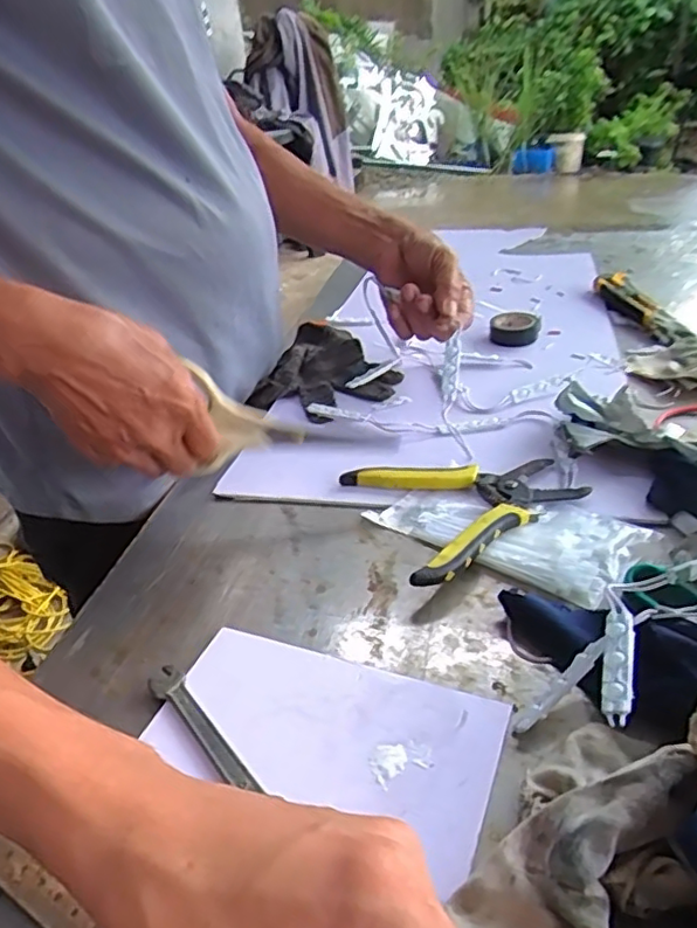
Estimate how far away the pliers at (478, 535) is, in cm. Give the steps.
Edge pixels: (339, 477), (589, 493)
Actual size across the line of sight ≈ 17.3 cm
Apparent size = √((589 − 339)² + (493 − 477)²) = 251 px
Focal length ≈ 680 px
Depth = focal length × actual size ÷ apparent size = 680 × 17.3 ÷ 251 = 46.9 cm
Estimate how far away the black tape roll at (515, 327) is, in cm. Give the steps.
Edge pixels: (489, 329), (541, 329)
Actual size across the line of sight ≈ 5.5 cm
Apparent size = 541 − 489 = 52 px
Depth = focal length × actual size ÷ apparent size = 680 × 5.5 ÷ 52 = 71.9 cm
